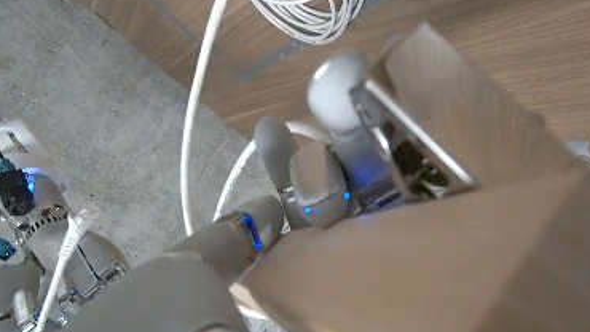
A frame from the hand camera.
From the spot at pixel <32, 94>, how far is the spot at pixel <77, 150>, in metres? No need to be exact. 0.12
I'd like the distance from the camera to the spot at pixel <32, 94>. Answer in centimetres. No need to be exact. 71
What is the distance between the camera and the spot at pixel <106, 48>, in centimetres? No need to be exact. 79
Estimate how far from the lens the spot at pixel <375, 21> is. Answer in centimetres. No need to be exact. 43
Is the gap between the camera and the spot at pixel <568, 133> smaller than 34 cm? No.
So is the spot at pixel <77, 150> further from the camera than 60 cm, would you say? Yes.
